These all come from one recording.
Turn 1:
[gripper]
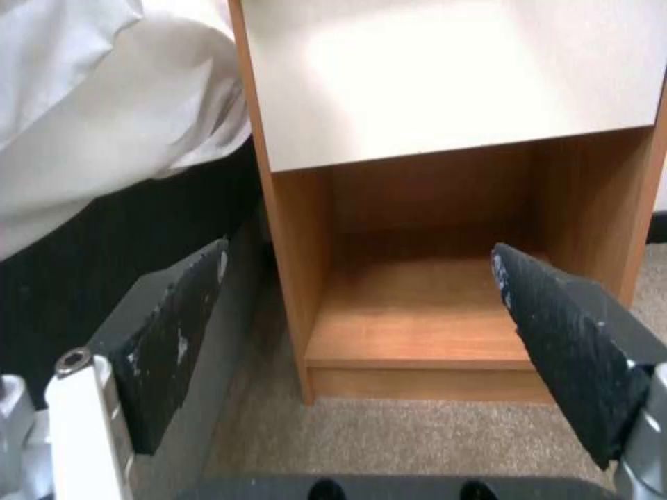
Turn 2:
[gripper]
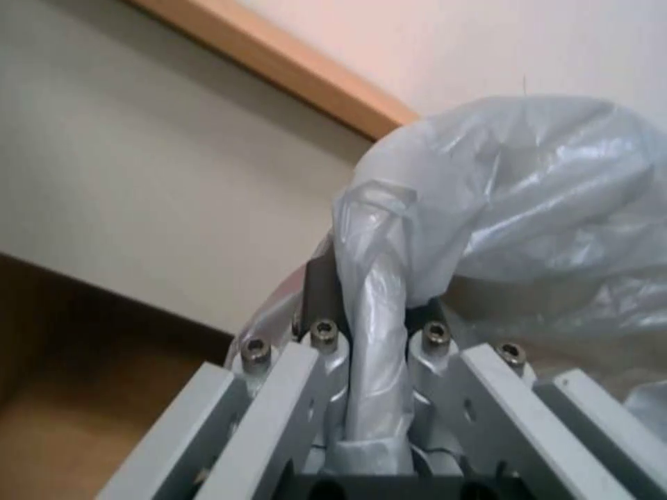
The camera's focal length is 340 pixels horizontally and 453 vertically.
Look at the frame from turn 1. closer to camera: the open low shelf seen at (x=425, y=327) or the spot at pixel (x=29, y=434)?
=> spot at pixel (x=29, y=434)
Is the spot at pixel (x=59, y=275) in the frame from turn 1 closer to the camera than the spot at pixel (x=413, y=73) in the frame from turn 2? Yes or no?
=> yes
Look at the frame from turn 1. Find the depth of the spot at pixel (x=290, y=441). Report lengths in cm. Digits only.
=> 49.0
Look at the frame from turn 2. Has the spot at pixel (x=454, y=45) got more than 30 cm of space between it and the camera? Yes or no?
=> yes
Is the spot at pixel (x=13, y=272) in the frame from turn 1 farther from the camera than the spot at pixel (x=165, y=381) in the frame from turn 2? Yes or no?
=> no
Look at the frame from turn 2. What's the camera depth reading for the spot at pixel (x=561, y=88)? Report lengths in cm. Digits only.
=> 51.0
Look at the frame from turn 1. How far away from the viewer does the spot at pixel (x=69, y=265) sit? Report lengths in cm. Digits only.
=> 26.5
